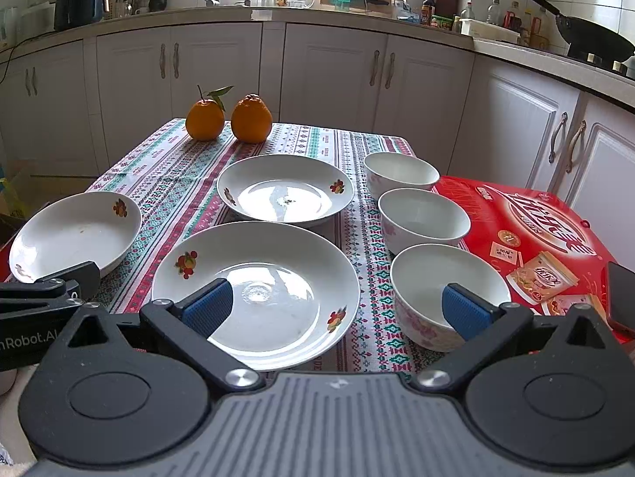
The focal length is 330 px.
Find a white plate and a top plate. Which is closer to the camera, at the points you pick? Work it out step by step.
White plate: pixel (295, 286), depth: about 30.2 cm
Top plate: pixel (292, 189), depth: about 46.4 cm
Compare the depths: 30.2 < 46.4
Answer: white plate
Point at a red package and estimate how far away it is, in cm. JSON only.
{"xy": [547, 254], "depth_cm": 42.7}
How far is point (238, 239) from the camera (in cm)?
32.7
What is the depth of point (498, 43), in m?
0.89
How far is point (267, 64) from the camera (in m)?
1.12
